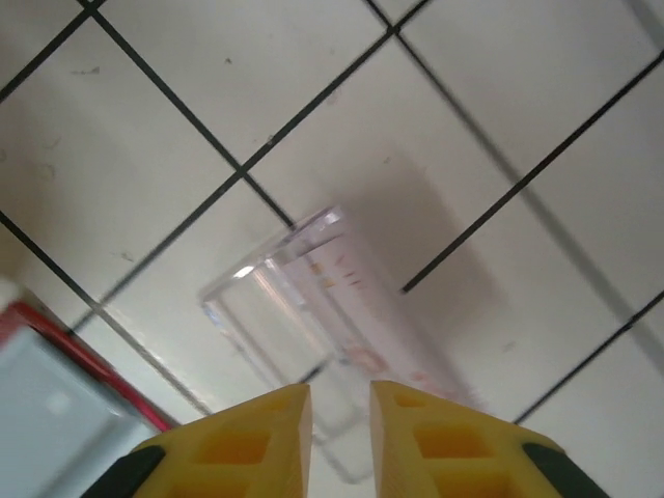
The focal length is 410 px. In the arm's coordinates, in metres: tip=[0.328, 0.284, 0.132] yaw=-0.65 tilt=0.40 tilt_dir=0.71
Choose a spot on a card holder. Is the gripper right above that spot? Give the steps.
Card holder: at (301, 311)
Where the gripper would land: (318, 307)
Offset right in the picture ≈ -0.009 m
Offset up in the picture ≈ -0.003 m
Picture right, in the arm's axes = (cos(yaw), sin(yaw)) = (cos(-0.65), sin(-0.65)) = (0.796, -0.605)
Picture up, in the arm's axes = (-sin(yaw), cos(yaw)) = (0.605, 0.796)
Move = offset right × picture right + offset up × picture up = -0.009 × (0.796, -0.605) + (-0.003) × (0.605, 0.796) = (-0.009, 0.003) m
Goal = tip + move = (0.328, 0.284) + (-0.009, 0.003) = (0.319, 0.287) m
Length of the move = √((-0.009)² + 0.003²) = 0.009 m
Lined up (within 0.02 m)? 0.009 < 0.02, so yes
